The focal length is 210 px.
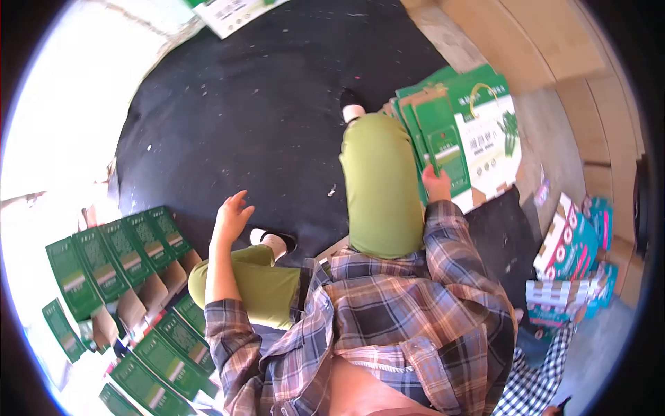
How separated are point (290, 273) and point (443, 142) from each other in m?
0.59

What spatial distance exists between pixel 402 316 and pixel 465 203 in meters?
0.62

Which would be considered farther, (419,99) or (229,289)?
(419,99)

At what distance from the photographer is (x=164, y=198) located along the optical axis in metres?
0.80

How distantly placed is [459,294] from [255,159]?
74.7 cm

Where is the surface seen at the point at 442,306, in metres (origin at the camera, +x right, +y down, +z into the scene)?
(0.131, 0.112, 0.195)

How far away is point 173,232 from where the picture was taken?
2.493 ft

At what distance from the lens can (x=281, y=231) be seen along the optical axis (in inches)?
30.20

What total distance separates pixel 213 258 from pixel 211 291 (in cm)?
6.6

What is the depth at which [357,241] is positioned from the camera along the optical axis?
1.443 feet

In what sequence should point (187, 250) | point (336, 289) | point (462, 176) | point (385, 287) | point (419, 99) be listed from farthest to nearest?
point (187, 250), point (462, 176), point (419, 99), point (336, 289), point (385, 287)

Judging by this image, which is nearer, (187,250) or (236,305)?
(236,305)

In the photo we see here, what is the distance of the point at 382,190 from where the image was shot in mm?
344

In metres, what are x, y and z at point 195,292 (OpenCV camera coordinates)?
(-0.287, 0.187, 0.374)

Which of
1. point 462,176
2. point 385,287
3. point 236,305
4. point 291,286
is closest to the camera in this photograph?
point 385,287

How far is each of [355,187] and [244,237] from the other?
0.54 m

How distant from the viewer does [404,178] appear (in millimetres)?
330

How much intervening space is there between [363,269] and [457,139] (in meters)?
0.53

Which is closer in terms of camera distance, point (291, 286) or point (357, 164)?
point (357, 164)

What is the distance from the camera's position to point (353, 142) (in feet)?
1.07

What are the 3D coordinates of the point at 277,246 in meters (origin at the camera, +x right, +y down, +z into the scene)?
(-0.159, 0.128, 0.675)

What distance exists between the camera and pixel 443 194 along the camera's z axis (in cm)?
48.6

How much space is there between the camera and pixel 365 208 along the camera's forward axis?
14.70 inches
